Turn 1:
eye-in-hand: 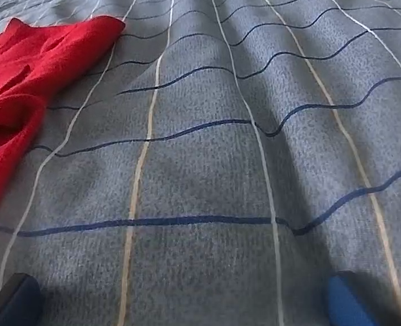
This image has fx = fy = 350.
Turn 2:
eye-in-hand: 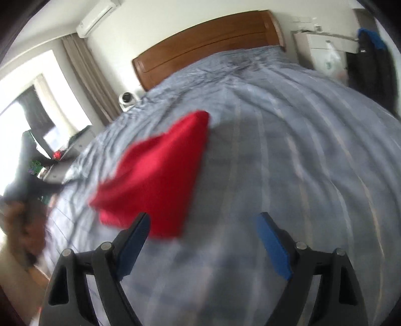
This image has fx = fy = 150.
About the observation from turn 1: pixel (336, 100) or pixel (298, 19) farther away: Pixel (298, 19)
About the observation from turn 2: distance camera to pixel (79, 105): 1567 millimetres
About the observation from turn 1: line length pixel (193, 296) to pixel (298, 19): 208 millimetres
